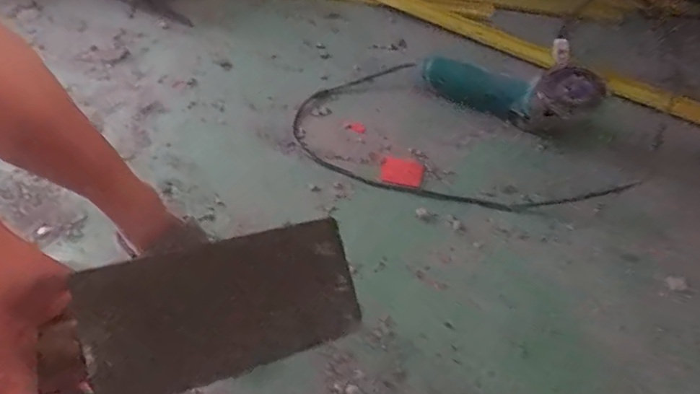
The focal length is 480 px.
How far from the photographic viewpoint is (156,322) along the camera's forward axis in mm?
268

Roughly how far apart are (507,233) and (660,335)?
225 millimetres

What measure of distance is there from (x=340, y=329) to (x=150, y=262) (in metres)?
0.116

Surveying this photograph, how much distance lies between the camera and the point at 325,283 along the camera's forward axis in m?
0.285

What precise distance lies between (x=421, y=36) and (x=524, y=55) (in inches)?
7.26

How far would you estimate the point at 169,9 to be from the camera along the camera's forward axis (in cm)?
93.8

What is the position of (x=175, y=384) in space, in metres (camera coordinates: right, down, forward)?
(-0.096, 0.103, 0.263)

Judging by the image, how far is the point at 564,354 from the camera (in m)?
0.615

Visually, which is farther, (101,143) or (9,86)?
(101,143)

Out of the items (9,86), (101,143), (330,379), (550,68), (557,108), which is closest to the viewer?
(9,86)

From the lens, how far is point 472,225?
27.09 inches

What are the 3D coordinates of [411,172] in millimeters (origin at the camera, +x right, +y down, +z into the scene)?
(96, -39, 743)

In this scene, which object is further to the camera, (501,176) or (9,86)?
(501,176)

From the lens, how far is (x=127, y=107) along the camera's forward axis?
0.834 metres

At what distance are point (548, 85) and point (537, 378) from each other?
401mm

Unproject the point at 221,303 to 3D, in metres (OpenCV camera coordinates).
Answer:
(-0.074, 0.061, 0.276)

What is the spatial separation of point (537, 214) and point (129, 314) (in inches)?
23.15

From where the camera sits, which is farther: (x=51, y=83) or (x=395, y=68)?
(x=395, y=68)

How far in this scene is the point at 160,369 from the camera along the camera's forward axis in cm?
26.3

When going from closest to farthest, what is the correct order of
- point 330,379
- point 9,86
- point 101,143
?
point 9,86 < point 101,143 < point 330,379

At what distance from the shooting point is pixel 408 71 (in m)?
0.817

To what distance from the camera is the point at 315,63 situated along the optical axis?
2.839ft
